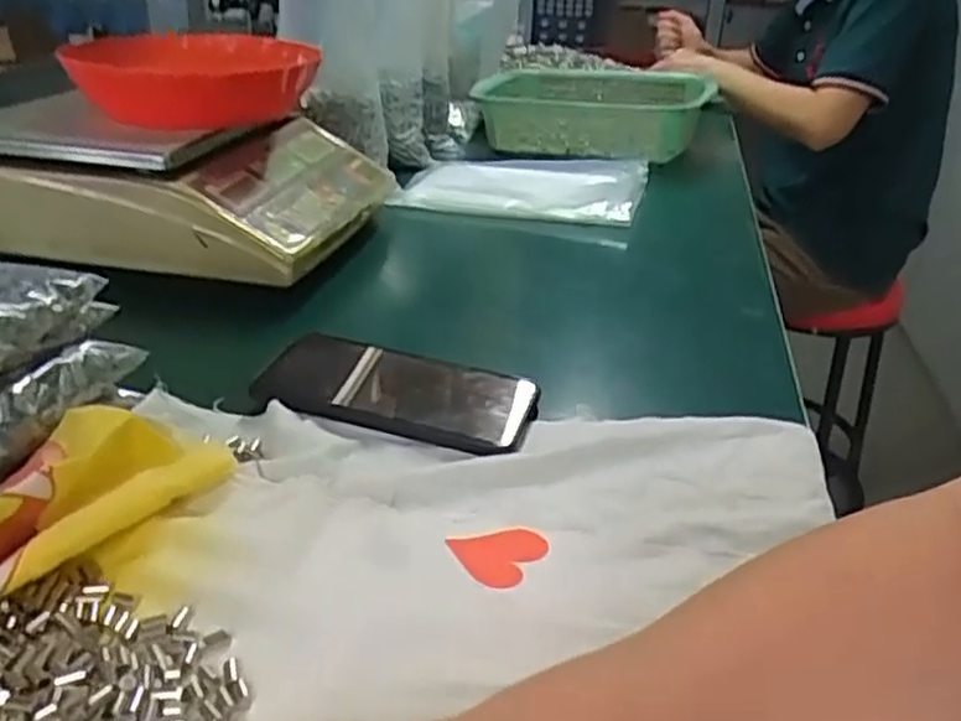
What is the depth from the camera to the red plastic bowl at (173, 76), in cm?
70.5
